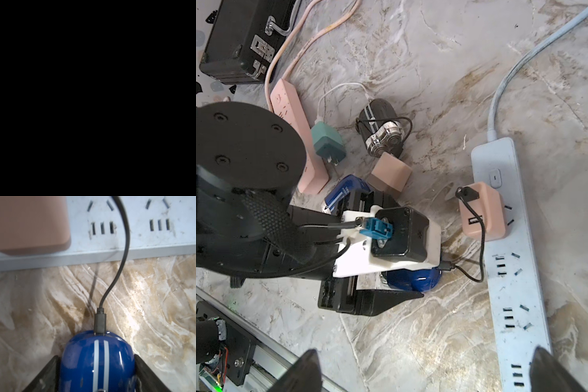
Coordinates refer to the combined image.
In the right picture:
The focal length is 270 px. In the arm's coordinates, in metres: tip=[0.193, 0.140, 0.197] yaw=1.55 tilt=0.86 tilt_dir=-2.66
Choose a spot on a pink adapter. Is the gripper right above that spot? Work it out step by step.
Pink adapter: at (493, 220)
Going straight down, the gripper lands at: (515, 319)
Gap right in the picture ≈ -0.004 m
Gap up in the picture ≈ 0.073 m
Picture right, in the arm's axes = (cos(yaw), sin(yaw)) = (cos(1.55), sin(1.55)) = (0.021, 1.000)
Picture up, in the arm's axes = (-sin(yaw), cos(yaw)) = (-1.000, 0.021)
Move = gap right * picture right + gap up * picture up = -0.004 * (0.021, 1.000) + 0.073 * (-1.000, 0.021) = (-0.073, -0.002) m
Goal = tip + move = (0.193, 0.140) + (-0.073, -0.002) = (0.120, 0.138) m
Length of the move = sqrt((-0.073)^2 + (-0.002)^2) = 0.073 m
Lined up (within 0.02 m)? 0.073 >= 0.02, so no
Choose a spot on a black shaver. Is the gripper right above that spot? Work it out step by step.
Black shaver: at (380, 130)
Going straight down, the gripper lands at: (515, 319)
Gap right in the picture ≈ -0.146 m
Gap up in the picture ≈ 0.202 m
Picture right, in the arm's axes = (cos(yaw), sin(yaw)) = (cos(1.55), sin(1.55)) = (0.021, 1.000)
Picture up, in the arm's axes = (-sin(yaw), cos(yaw)) = (-1.000, 0.021)
Move = gap right * picture right + gap up * picture up = -0.146 * (0.021, 1.000) + 0.202 * (-1.000, 0.021) = (-0.205, -0.142) m
Goal = tip + move = (0.193, 0.140) + (-0.205, -0.142) = (-0.012, -0.002) m
Length of the move = sqrt((-0.205)^2 + (-0.142)^2) = 0.249 m
Lined up (within 0.02 m)? 0.249 >= 0.02, so no
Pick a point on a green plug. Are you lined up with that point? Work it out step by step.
Green plug: at (328, 143)
Going straight down, the gripper lands at: (515, 319)
Gap right in the picture ≈ -0.237 m
Gap up in the picture ≈ 0.208 m
Picture right, in the arm's axes = (cos(yaw), sin(yaw)) = (cos(1.55), sin(1.55)) = (0.021, 1.000)
Picture up, in the arm's axes = (-sin(yaw), cos(yaw)) = (-1.000, 0.021)
Move = gap right * picture right + gap up * picture up = -0.237 * (0.021, 1.000) + 0.208 * (-1.000, 0.021) = (-0.213, -0.233) m
Goal = tip + move = (0.193, 0.140) + (-0.213, -0.233) = (-0.020, -0.093) m
Length of the move = sqrt((-0.213)^2 + (-0.233)^2) = 0.316 m
Lined up (within 0.02 m)? 0.316 >= 0.02, so no
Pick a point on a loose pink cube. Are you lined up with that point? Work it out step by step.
Loose pink cube: at (391, 173)
Going straight down, the gripper lands at: (515, 319)
Gap right in the picture ≈ -0.135 m
Gap up in the picture ≈ 0.150 m
Picture right, in the arm's axes = (cos(yaw), sin(yaw)) = (cos(1.55), sin(1.55)) = (0.021, 1.000)
Picture up, in the arm's axes = (-sin(yaw), cos(yaw)) = (-1.000, 0.021)
Move = gap right * picture right + gap up * picture up = -0.135 * (0.021, 1.000) + 0.150 * (-1.000, 0.021) = (-0.153, -0.132) m
Goal = tip + move = (0.193, 0.140) + (-0.153, -0.132) = (0.040, 0.008) m
Length of the move = sqrt((-0.153)^2 + (-0.132)^2) = 0.202 m
Lined up (within 0.02 m)? 0.202 >= 0.02, so no
